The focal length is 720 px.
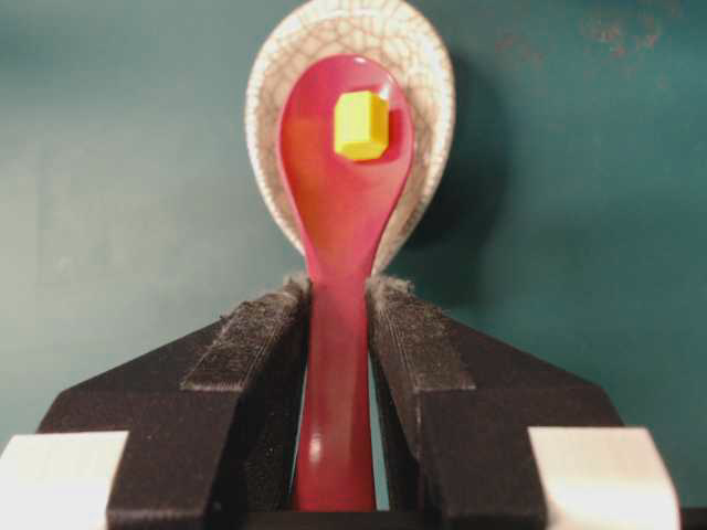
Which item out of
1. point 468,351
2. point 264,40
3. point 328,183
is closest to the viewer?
point 468,351

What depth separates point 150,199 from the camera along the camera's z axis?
24.9 centimetres

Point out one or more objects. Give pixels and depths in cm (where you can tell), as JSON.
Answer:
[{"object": "block", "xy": [361, 124]}, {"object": "spoon", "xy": [344, 211], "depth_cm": 17.5}]

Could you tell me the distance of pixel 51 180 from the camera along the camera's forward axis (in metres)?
0.258

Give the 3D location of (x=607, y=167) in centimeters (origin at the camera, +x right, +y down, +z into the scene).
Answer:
(7.8, -3.3, 21.8)

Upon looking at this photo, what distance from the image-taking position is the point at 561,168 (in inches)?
8.68

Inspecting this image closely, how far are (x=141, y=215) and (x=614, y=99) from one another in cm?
15.9

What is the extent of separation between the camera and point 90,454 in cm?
7.7

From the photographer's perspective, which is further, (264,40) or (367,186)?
(264,40)

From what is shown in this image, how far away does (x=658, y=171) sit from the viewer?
214 mm

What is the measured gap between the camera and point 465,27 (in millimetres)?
237

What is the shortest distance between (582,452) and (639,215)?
0.501 feet

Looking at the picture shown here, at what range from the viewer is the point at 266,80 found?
0.718 ft

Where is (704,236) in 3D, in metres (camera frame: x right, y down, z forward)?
(0.103, -0.011, 0.208)

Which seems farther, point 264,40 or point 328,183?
point 264,40

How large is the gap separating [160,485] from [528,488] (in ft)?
0.123

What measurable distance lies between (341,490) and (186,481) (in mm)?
71

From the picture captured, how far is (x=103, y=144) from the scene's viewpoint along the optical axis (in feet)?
0.843
